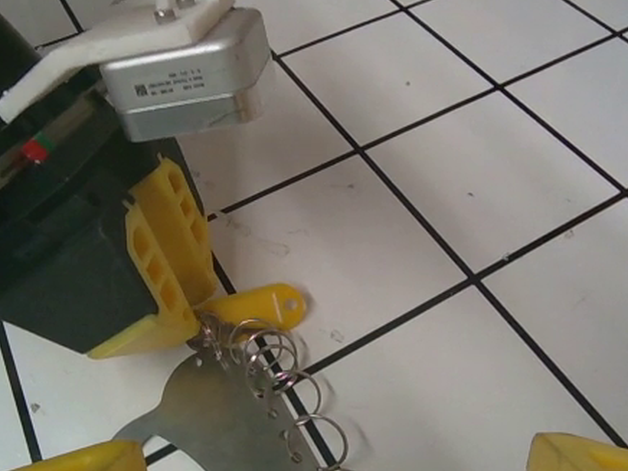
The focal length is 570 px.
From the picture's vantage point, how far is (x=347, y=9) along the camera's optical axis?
40.2 centimetres

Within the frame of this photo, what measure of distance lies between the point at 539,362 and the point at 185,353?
0.152 m

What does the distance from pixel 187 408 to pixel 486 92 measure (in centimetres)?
24.6

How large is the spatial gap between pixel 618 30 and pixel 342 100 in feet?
0.635

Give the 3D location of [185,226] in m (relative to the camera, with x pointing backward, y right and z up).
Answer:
(-0.230, -0.052, 0.003)

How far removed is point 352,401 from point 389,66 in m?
0.220

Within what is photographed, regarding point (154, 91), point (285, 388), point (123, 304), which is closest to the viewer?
point (154, 91)

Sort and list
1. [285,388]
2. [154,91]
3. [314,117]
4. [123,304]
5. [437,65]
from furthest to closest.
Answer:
[437,65] > [314,117] > [285,388] > [123,304] > [154,91]

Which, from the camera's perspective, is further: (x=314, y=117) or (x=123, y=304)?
(x=314, y=117)

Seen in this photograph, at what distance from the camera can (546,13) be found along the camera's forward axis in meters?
0.389

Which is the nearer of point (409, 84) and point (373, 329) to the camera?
point (373, 329)

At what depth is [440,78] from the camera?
1.155 ft

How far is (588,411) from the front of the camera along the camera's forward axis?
0.223 m

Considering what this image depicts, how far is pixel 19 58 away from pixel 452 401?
7.91 inches

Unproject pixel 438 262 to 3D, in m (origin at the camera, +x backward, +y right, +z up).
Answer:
(-0.270, 0.059, -0.013)

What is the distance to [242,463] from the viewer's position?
0.217m

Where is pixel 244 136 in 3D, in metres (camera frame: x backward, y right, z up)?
(-0.329, -0.040, 0.057)

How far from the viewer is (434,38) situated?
14.84 inches

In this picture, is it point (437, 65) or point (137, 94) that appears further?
point (437, 65)

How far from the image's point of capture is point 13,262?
0.597 ft

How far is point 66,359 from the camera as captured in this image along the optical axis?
0.248 meters

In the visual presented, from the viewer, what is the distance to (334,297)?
0.261 m

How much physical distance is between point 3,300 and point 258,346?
0.336 ft
